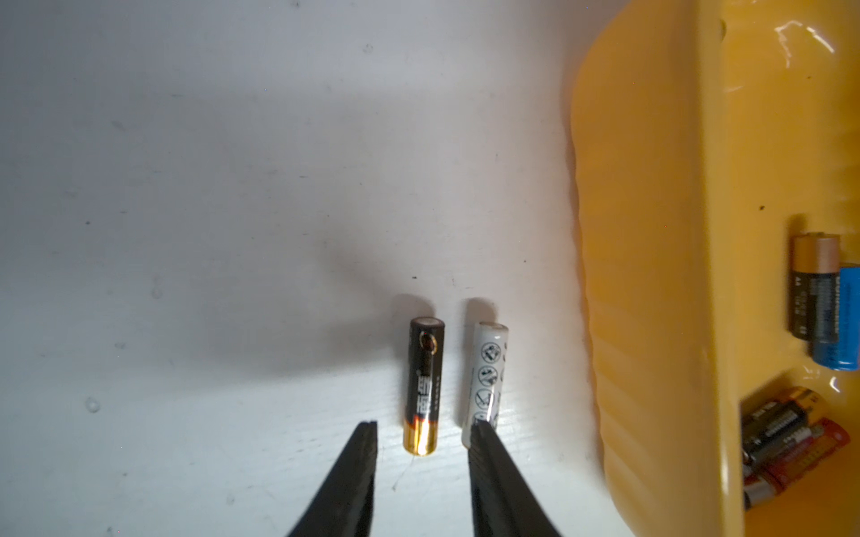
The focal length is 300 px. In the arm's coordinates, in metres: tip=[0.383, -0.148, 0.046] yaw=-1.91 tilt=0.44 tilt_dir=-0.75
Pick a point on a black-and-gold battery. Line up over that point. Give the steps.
Black-and-gold battery: at (423, 390)
Going straight down, the gripper lands at: (416, 399)
Error right in the image ≈ 0.003 m
Error up in the image ≈ 0.003 m
Image right, in the arm's axes = (cos(yaw), sin(yaw)) = (cos(-1.91), sin(-1.91)) = (-0.333, -0.943)
Image up, in the arm's axes = (-sin(yaw), cos(yaw)) = (0.943, -0.333)
Move = error right × image right + error up × image up = 0.003 × (-0.333, -0.943) + 0.003 × (0.943, -0.333) = (0.002, -0.004) m
Goal = tip + move = (0.383, -0.148) + (0.002, -0.004) = (0.385, -0.152) m
Length of the move = √(0.002² + (-0.004)²) = 0.004 m
Lined up before the move (within 0.02 m)? 0.004 < 0.02, so yes
